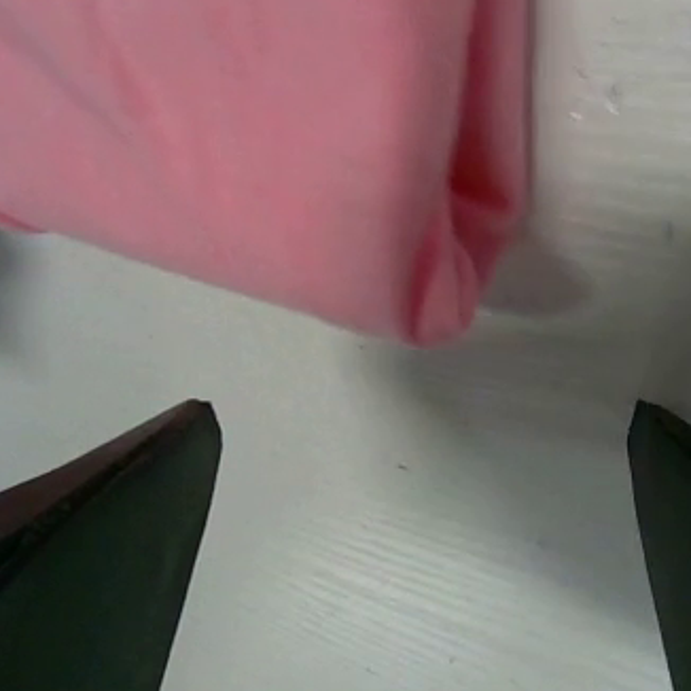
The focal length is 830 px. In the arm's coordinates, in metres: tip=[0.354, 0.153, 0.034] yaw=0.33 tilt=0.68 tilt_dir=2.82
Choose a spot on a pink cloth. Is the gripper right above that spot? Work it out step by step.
Pink cloth: pixel (206, 41)
Where the gripper would land: (485, 369)
Gap right in the picture ≈ -0.038 m
Gap up in the picture ≈ 0.063 m
Picture right, in the arm's axes = (cos(yaw), sin(yaw)) = (cos(0.33), sin(0.33)) = (0.946, 0.324)
Picture up, in the arm's axes = (-sin(yaw), cos(yaw)) = (-0.324, 0.946)
Move = gap right × picture right + gap up × picture up = -0.038 × (0.946, 0.324) + 0.063 × (-0.324, 0.946) = (-0.056, 0.047) m
Target = tip + move = (0.354, 0.153) + (-0.056, 0.047) = (0.298, 0.200) m
Distance to move = √((-0.056)² + 0.047²) = 0.073 m
Lined up (within 0.02 m)? 0.073 ≥ 0.02, so no
